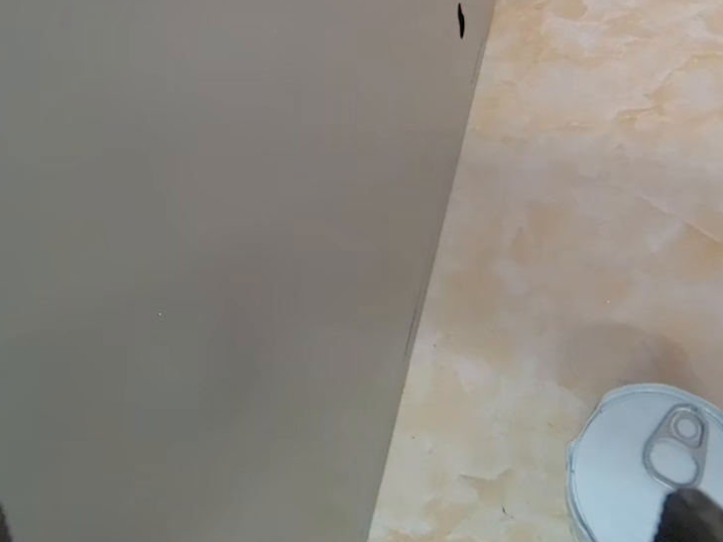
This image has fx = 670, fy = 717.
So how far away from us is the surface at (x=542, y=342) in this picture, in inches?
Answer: 15.2 in
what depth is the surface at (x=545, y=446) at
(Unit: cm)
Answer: 36.6 cm
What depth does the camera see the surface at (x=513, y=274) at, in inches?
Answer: 16.0 in
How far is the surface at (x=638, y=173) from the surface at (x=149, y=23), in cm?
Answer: 33.9 cm
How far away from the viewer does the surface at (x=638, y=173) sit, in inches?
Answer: 16.2 in
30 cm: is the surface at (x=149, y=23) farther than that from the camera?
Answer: no
